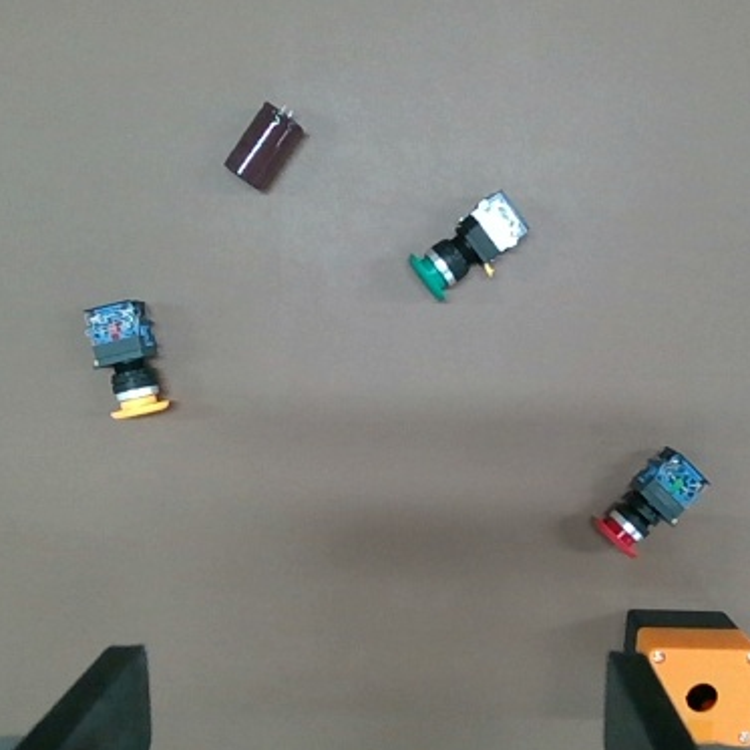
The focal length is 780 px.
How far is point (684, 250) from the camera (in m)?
0.55
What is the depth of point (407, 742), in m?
0.60
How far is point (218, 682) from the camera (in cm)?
58.9
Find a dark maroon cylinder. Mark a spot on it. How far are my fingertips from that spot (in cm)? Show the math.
Where the fingertips would meet: at (384, 668), depth ≈ 16.4 cm
Dark maroon cylinder: at (272, 135), depth ≈ 51.0 cm
Ahead = object depth − fingertip depth = 51.0 − 16.4 = 34.6 cm
Right of the fingertips ≈ -9.6 cm
Down from the fingertips ≈ -22.4 cm
Total distance = √(ahead² + right² + down²) = √(34.6² + (-9.6)² + (-22.4)²) = 42.3 cm
